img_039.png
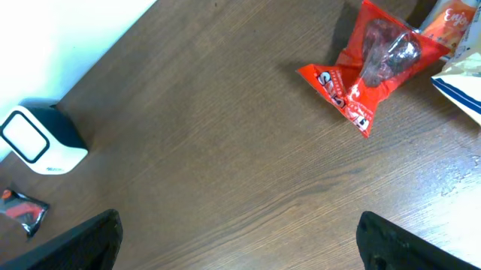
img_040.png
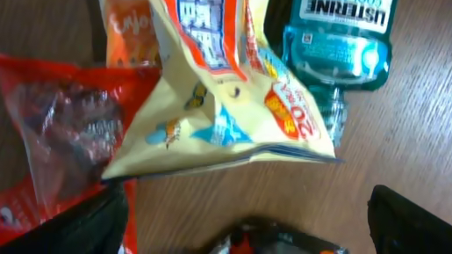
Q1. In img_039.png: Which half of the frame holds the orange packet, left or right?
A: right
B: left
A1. A

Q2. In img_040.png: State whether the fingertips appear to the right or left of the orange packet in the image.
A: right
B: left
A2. A

